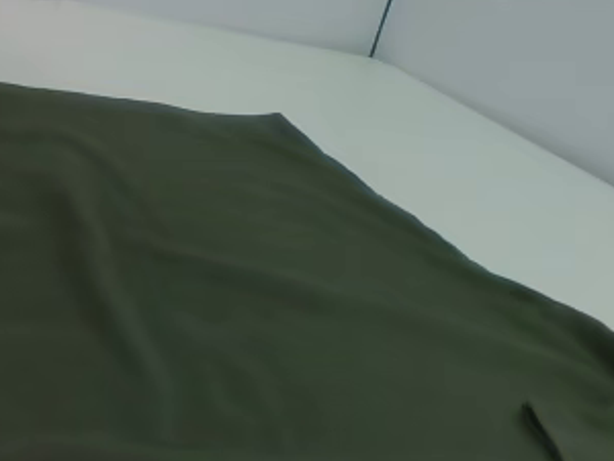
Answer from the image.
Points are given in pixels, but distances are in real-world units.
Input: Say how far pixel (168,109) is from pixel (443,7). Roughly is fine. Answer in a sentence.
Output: A straight line from pixel (168,109) to pixel (443,7) would be 51 cm long.
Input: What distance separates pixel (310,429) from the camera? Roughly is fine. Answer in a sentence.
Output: From the viewpoint of this photo, pixel (310,429) is 48 cm away.
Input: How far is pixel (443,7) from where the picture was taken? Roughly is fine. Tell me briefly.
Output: Pixel (443,7) appears at a camera distance of 130 cm.
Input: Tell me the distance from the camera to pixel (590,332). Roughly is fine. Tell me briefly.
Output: From the lens, pixel (590,332) is about 68 cm away.
